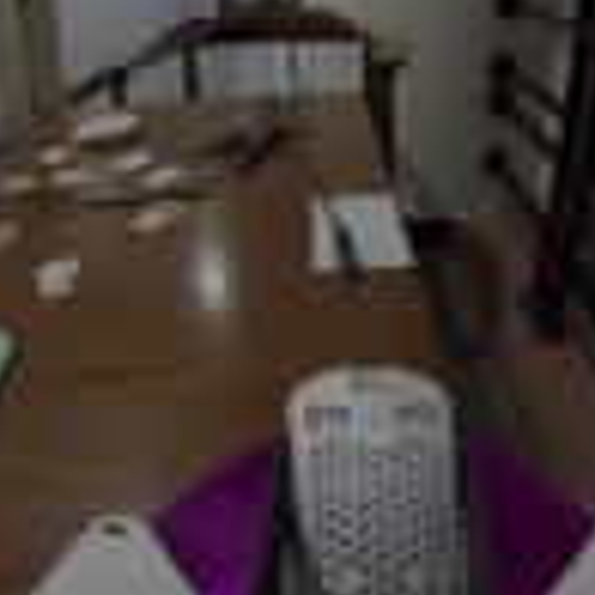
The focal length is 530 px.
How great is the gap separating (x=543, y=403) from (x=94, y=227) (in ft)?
3.215

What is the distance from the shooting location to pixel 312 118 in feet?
1.883

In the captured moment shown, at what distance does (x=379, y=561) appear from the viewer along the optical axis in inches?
5.04

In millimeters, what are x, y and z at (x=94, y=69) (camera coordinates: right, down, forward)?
(-1744, -1823, 3884)

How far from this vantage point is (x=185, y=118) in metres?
0.601

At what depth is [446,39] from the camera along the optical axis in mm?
1297

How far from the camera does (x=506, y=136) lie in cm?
146.4

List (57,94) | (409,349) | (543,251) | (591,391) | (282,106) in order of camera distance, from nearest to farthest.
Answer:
1. (409,349)
2. (282,106)
3. (591,391)
4. (543,251)
5. (57,94)

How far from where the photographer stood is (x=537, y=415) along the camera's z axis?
1.013 m

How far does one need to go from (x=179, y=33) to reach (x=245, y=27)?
5.430m

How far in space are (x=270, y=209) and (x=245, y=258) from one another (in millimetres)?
70

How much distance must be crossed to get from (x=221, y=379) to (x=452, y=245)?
4.829ft

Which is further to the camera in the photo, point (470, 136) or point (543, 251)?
point (470, 136)

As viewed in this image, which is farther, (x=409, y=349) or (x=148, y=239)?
(x=148, y=239)

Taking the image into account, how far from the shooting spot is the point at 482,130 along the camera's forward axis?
1447mm

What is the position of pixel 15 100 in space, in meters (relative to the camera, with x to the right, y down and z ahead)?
(-2.017, -1.303, 3.127)

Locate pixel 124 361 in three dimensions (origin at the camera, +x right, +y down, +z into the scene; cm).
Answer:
(-9.0, 3.3, 26.3)

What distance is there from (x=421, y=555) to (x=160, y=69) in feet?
16.198

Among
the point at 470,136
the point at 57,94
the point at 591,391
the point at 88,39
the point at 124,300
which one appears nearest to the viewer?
the point at 124,300

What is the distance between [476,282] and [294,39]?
824 millimetres

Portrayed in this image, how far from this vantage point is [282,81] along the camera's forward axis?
12.904 feet

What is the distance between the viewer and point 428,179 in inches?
61.01

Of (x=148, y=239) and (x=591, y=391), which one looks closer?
(x=148, y=239)
